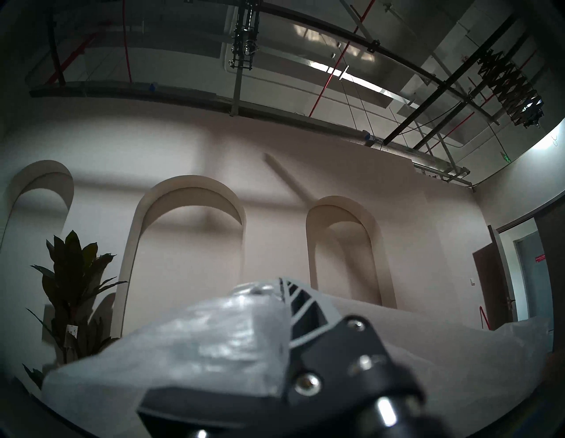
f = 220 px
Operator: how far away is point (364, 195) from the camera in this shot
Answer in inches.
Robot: Maybe 84.4 inches.
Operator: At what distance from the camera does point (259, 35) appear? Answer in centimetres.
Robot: Depth: 317.0 centimetres.
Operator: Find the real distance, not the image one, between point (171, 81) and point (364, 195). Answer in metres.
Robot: I get 3.657 metres.
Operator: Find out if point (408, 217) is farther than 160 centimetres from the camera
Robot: yes
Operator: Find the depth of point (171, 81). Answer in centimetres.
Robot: That's 335.1 centimetres.
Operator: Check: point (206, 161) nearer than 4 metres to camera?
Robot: yes
